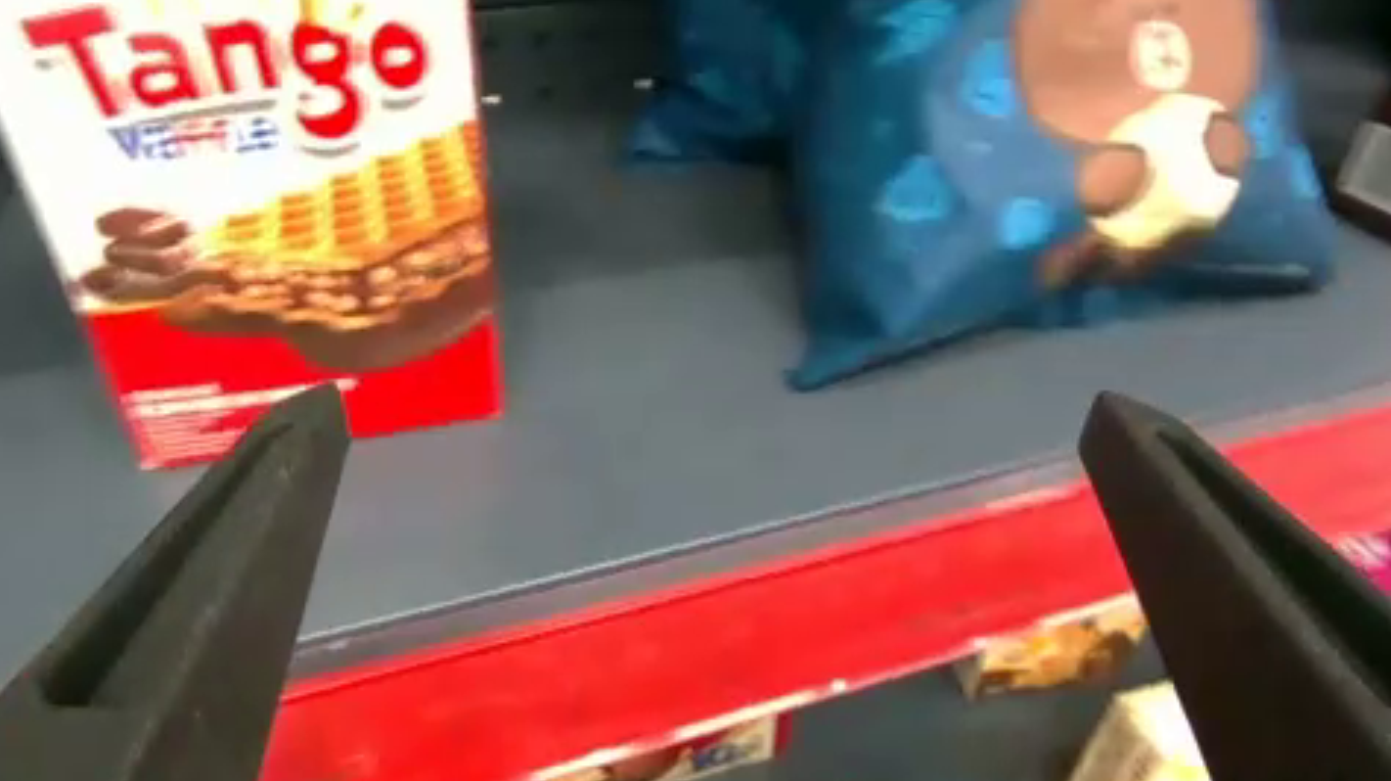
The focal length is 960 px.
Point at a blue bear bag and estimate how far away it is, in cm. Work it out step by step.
Pixel: (1057, 174)
Edge pixels: (795, 165), (1284, 67)
Span in pixels = √((1284 − 795)² + (165 − 67)²) = 499 px
True span ≈ 15.2 cm
Depth = focal length × true span / span in pixels = 960 × 15.2 / 499 = 29.2 cm
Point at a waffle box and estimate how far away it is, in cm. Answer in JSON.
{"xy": [224, 63], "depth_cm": 20.1}
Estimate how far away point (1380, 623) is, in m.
0.084
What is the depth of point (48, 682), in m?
0.074
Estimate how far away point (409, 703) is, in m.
0.220
